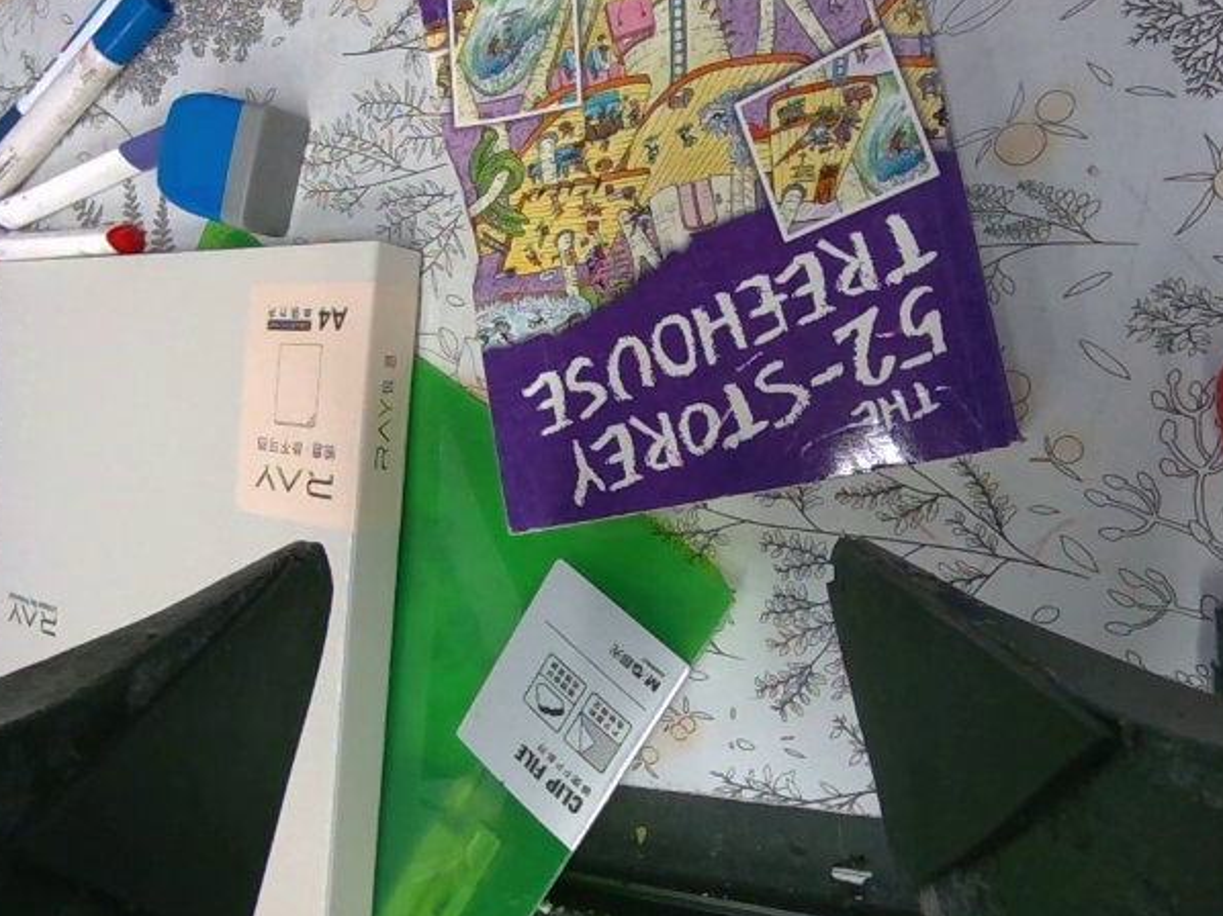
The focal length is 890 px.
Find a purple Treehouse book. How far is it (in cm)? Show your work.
Pixel: (739, 336)
Edge pixels: (477, 241), (953, 159)
Span in pixels = √((953 - 477)² + (241 - 159)²) = 483 px
Real span ≈ 12.5 cm
Depth = focal length · real span / span in pixels = 890 · 12.5 / 483 = 23.0 cm
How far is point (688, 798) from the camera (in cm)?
28.1
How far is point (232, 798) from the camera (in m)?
0.110
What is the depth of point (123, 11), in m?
0.338
